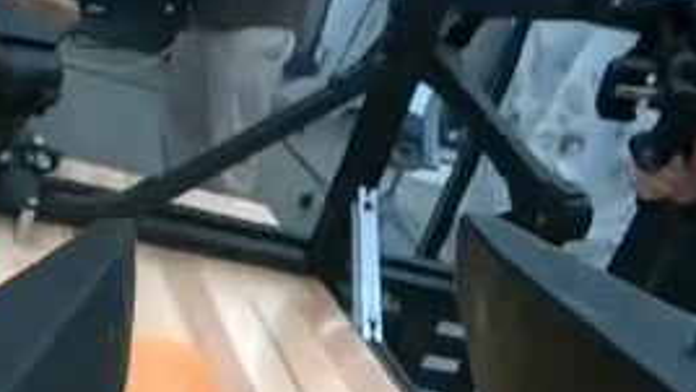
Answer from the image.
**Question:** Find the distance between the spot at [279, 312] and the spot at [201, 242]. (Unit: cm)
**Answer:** 11.0

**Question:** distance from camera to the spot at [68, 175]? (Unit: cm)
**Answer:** 86.5

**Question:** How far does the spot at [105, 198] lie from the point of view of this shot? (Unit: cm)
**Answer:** 78.9

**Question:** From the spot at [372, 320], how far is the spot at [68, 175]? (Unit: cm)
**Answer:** 34.8

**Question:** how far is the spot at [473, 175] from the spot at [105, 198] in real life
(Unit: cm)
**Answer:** 293.6

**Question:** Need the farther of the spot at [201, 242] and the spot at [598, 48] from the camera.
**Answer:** spot at [598, 48]

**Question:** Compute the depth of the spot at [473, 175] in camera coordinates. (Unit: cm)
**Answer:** 362.8

